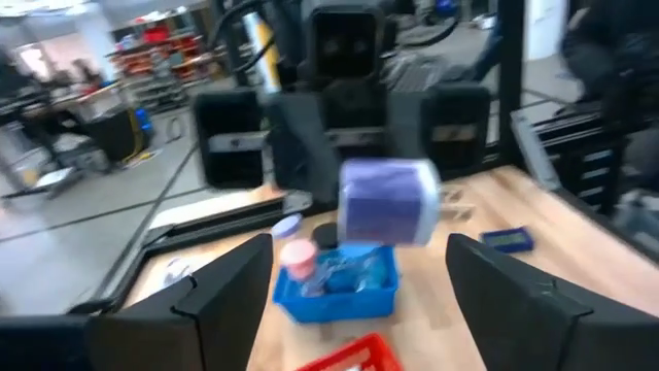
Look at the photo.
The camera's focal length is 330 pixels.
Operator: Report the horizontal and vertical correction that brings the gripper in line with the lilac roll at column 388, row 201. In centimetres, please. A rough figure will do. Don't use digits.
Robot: Right: one centimetre, up: one centimetre.
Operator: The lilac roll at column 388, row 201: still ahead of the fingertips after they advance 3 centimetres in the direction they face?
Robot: No.
